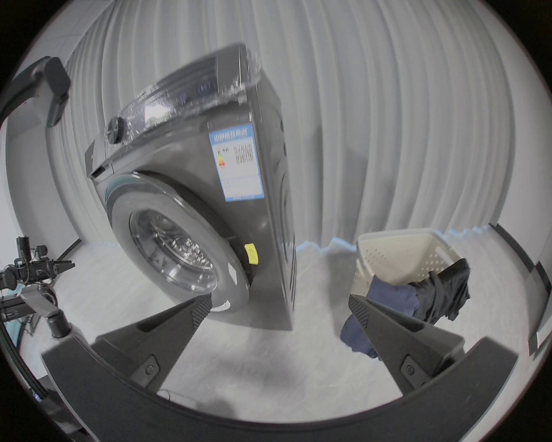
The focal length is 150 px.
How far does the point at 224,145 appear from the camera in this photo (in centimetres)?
19.5

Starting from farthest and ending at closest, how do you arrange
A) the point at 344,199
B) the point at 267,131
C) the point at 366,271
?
the point at 344,199, the point at 366,271, the point at 267,131

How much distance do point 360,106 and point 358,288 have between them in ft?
2.566

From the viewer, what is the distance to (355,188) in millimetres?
751

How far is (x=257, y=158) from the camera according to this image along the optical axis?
0.201 meters

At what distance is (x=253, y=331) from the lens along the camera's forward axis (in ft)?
1.852

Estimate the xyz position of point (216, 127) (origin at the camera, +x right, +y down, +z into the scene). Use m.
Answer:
(-0.085, -0.132, 0.181)

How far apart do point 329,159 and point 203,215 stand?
2.146 ft

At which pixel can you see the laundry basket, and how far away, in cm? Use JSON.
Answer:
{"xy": [403, 253], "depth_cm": 51.6}

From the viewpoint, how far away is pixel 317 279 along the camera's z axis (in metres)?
0.767

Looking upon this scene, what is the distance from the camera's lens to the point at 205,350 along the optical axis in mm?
486

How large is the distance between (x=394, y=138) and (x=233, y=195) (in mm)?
825

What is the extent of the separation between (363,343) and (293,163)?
2.620 feet

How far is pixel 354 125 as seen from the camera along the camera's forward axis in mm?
600

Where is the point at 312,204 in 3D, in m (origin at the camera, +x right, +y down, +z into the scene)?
(0.208, -0.098, 0.864)

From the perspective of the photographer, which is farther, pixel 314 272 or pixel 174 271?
pixel 314 272

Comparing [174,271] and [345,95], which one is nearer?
[174,271]

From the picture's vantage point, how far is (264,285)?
358mm
